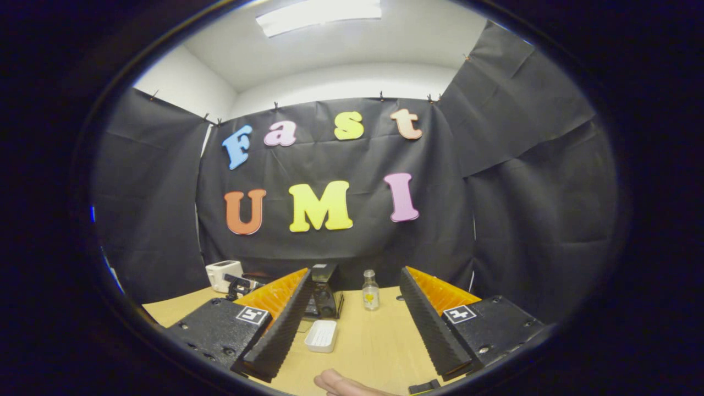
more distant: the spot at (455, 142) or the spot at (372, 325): The spot at (455, 142)
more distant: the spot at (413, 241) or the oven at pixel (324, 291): The spot at (413, 241)
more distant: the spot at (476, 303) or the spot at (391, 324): The spot at (391, 324)
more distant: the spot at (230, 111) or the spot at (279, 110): The spot at (230, 111)
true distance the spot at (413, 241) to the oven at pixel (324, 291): 61.3 centimetres
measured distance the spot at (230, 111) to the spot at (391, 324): 270.7 centimetres
